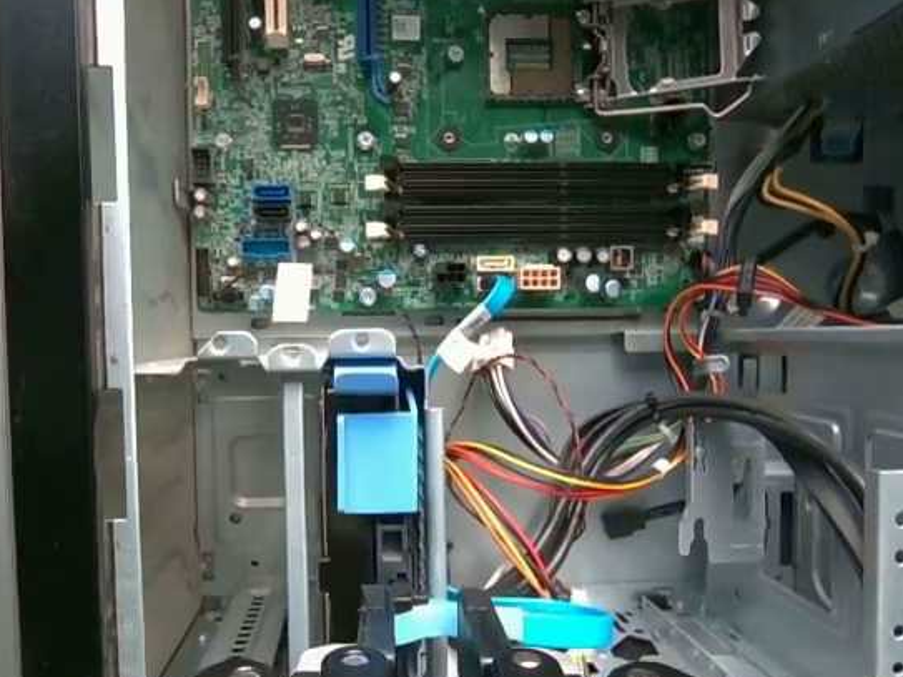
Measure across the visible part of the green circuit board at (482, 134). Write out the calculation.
Actual size ~ 24.3 cm
Edges: (192, 134), (707, 134)
Size in pixels = 707 - 192 = 515 px
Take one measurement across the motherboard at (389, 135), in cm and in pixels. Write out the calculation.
Actual size ~ 24.3 cm
Edges: (192, 135), (707, 135)
Size in pixels = 707 - 192 = 515 px
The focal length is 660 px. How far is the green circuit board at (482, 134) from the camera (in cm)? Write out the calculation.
Depth = focal length * actual size / size in pixels = 660 * 24.3 / 515 = 31.1 cm
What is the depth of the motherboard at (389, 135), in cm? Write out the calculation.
Depth = focal length * actual size / size in pixels = 660 * 24.3 / 515 = 31.1 cm
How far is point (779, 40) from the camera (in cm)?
27.4
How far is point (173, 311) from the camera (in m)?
0.282
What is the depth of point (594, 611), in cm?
17.7
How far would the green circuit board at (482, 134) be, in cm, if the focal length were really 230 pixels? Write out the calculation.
Depth = focal length * actual size / size in pixels = 230 * 24.3 / 515 = 10.9 cm
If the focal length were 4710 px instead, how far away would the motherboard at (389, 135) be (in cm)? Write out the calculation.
Depth = focal length * actual size / size in pixels = 4710 * 24.3 / 515 = 222.2 cm
